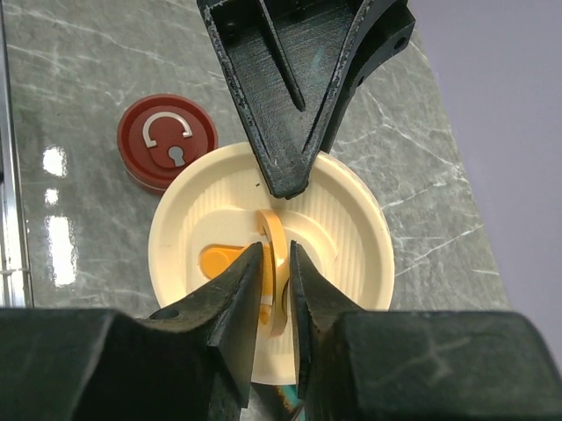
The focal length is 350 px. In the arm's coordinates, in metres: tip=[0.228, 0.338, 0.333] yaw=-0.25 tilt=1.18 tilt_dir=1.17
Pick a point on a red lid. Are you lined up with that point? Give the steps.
Red lid: at (164, 132)
Where the gripper would land if lowered straight down: (275, 251)
Offset right in the picture ≈ -0.062 m
Offset up in the picture ≈ 0.178 m
Picture right, in the arm's axes = (cos(yaw), sin(yaw)) = (cos(-0.25), sin(-0.25)) = (0.969, -0.247)
Picture up, in the arm's axes = (-sin(yaw), cos(yaw)) = (0.247, 0.969)
Move = offset right × picture right + offset up × picture up = -0.062 × (0.969, -0.247) + 0.178 × (0.247, 0.969) = (-0.016, 0.188) m
New position = tip + move = (0.228, 0.338) + (-0.016, 0.188) = (0.212, 0.526) m
Distance to move = √((-0.016)² + 0.188²) = 0.189 m
Lined up (within 0.02 m)? 0.189 ≥ 0.02, so no
